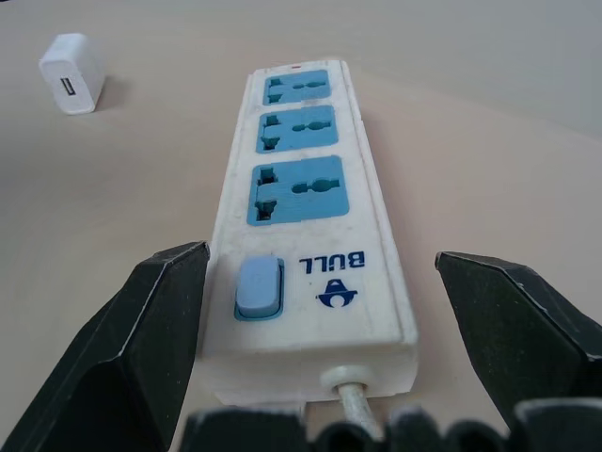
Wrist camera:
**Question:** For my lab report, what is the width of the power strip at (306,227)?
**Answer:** 57 millimeters

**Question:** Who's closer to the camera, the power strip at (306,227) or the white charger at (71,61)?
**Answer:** The power strip

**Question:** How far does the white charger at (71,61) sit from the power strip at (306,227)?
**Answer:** 203 millimeters

